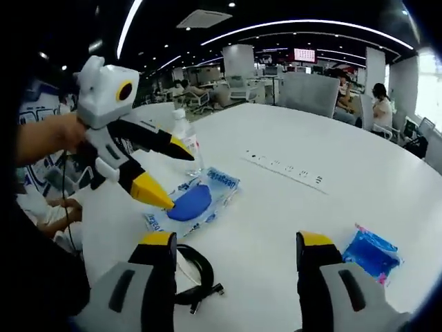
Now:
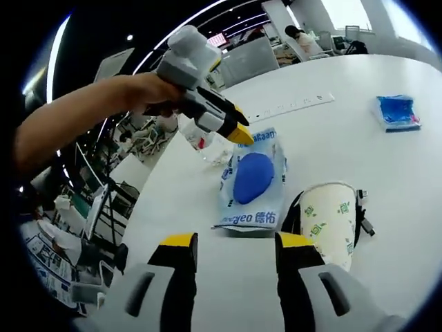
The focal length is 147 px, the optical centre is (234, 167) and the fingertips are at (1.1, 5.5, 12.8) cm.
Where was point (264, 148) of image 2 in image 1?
[217, 191]
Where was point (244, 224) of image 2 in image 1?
[152, 228]
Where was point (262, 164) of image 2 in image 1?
[200, 203]
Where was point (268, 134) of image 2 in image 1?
[230, 183]
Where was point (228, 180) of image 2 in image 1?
[180, 192]
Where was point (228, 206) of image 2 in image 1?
[161, 209]
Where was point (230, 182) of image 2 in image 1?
[178, 194]
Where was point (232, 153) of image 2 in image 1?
[198, 175]
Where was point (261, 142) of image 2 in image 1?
[221, 185]
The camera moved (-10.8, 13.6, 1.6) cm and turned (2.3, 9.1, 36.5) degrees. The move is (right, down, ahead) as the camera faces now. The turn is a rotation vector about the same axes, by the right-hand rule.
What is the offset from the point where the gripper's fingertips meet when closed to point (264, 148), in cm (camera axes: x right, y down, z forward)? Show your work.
Match in image 1: (217, 191)
Lens distortion: small
Without the rotation = (217, 191) rotated by (-2.3, -9.1, -36.5) degrees = (214, 210)
Shift in y = 210 - 148 = 62 px
Pixels from centre = 210 - 167 = 43 px
Depth = (focal length × move down - pixels from centre × move ahead) / shift = (147 × 13.6 - 43 × 1.6) / 62 = (1999.2 - 68.8) / 62 = 1930.4 / 62 = 31.1 cm
Right of the camera ≈ 6.7 cm
Down from the camera ≈ -4.2 cm
From the fingertips = (right, down, depth) - fingertips = (6.7, -4.2, 31.1) - (1.1, 5.5, 12.8) = (5.6, -9.7, 18.3) cm
Would closing now pinch that exact spot? no
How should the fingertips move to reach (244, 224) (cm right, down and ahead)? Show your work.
Match in image 1: (152, 228)
Lens distortion: too large to triangulate
Estimated depth ≈ 20.3 cm
Right of the camera ≈ 1.5 cm
Down from the camera ≈ 8.3 cm
From the fingertips = (right, down, depth) - fingertips = (1.5, 8.3, 20.3) - (1.1, 5.5, 12.8) = (0.4, 2.8, 7.5) cm
Would closing now pinch that exact spot? no
